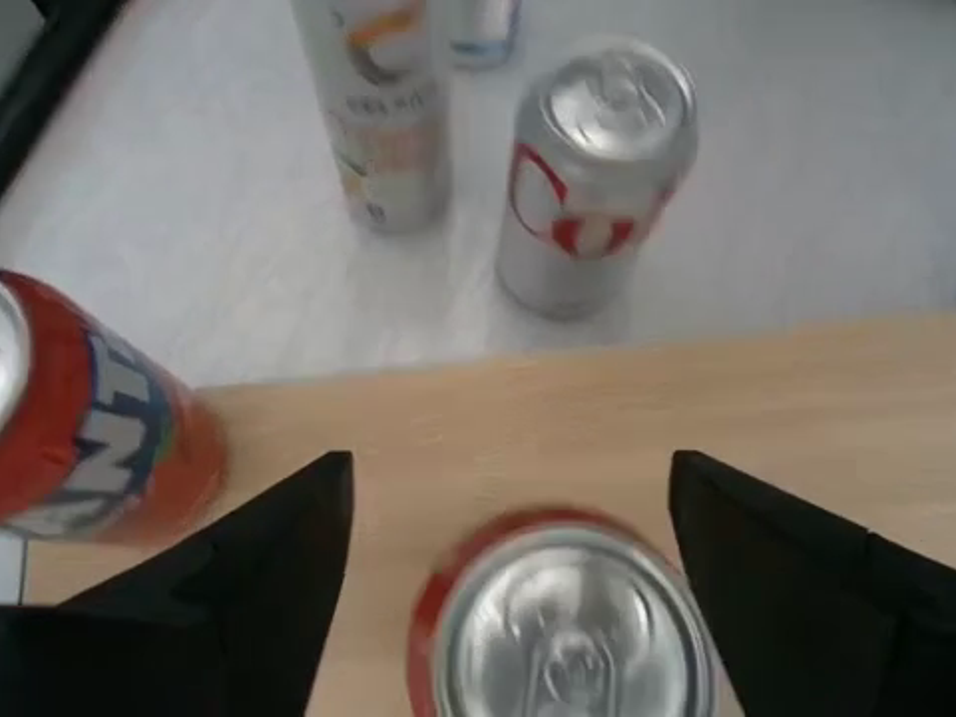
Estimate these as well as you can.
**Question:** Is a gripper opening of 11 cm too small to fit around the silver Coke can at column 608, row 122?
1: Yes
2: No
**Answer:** 2

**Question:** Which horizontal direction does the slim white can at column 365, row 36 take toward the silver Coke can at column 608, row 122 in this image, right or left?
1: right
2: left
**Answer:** 1

